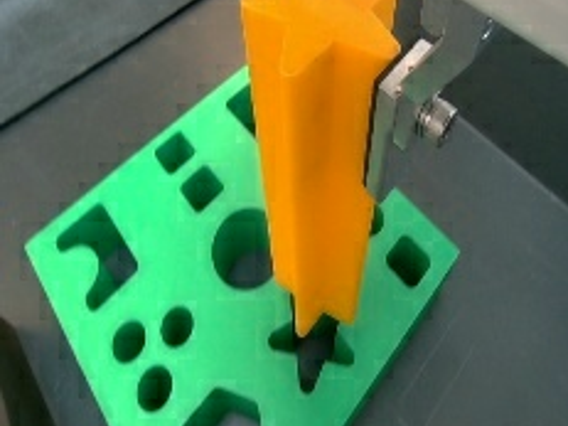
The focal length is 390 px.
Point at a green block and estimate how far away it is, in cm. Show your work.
Location: (138, 272)
Endpoints: (103, 180), (348, 425)
Size in the image = √((348 − 103)² + (425 − 180)²) = 346 px
Physical size ≈ 23.3 cm
Distance from the camera = focal length × physical size ÷ size in the image = 390 × 23.3 ÷ 346 = 26.3 cm
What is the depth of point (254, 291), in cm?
26.7
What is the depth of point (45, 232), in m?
0.29
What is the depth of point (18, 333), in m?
0.30
